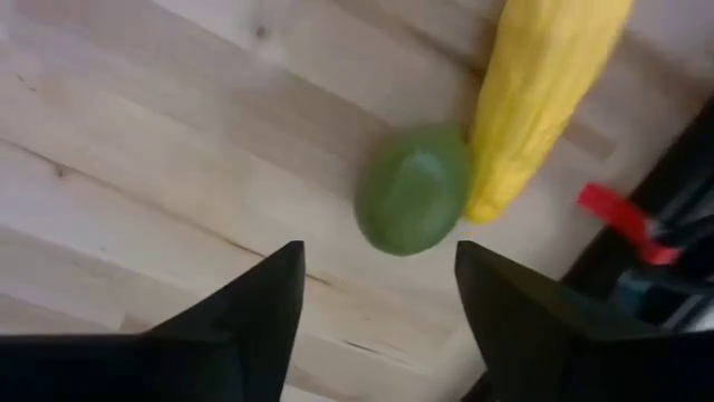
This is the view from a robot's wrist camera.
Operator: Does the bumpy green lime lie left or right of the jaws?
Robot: Right
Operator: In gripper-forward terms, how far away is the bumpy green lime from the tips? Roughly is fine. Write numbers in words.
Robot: Four centimetres
